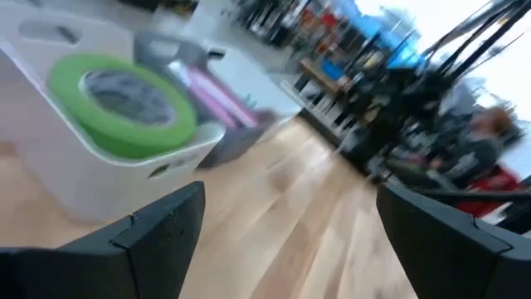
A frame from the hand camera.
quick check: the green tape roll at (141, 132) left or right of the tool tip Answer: Left
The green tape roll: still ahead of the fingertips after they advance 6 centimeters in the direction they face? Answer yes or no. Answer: Yes
